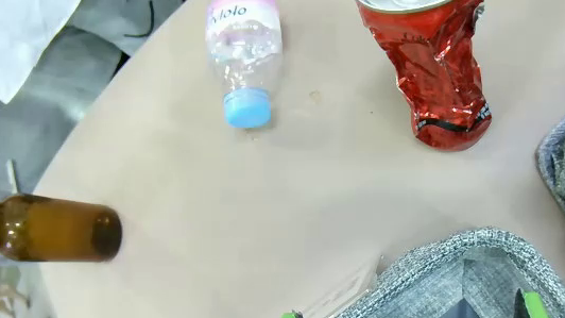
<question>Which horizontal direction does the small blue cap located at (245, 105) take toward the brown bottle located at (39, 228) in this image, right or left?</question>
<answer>left</answer>
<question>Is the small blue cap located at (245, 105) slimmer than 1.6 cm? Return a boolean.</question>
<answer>false</answer>
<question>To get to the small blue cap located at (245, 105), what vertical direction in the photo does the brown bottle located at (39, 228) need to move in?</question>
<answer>up</answer>
